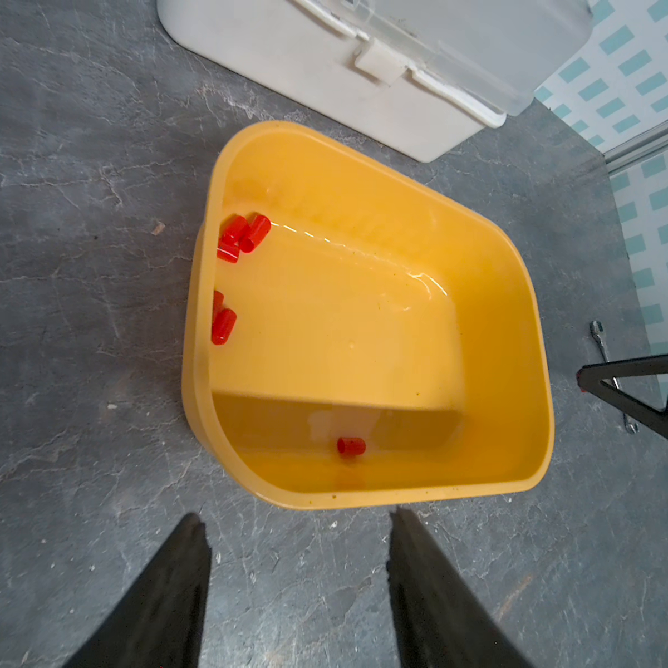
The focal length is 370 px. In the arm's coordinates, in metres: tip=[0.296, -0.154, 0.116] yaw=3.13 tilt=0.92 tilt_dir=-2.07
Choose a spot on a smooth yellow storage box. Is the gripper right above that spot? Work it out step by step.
Smooth yellow storage box: at (385, 344)
Where the gripper would land: (180, 497)
Error right in the picture ≈ 0.137 m
Error up in the picture ≈ 0.088 m
Picture right, in the arm's axes = (cos(yaw), sin(yaw)) = (cos(3.13), sin(3.13)) = (-1.000, 0.012)
Picture up, in the arm's axes = (-sin(yaw), cos(yaw)) = (-0.012, -1.000)
Move = error right × picture right + error up × picture up = 0.137 × (-1.000, 0.012) + 0.088 × (-0.012, -1.000) = (-0.138, -0.086) m
New position = tip + move = (0.296, -0.154) + (-0.138, -0.086) = (0.158, -0.240) m
Length of the move = √((-0.138)² + (-0.086)²) = 0.163 m
Lined up (within 0.02 m)? 0.163 ≥ 0.02, so no
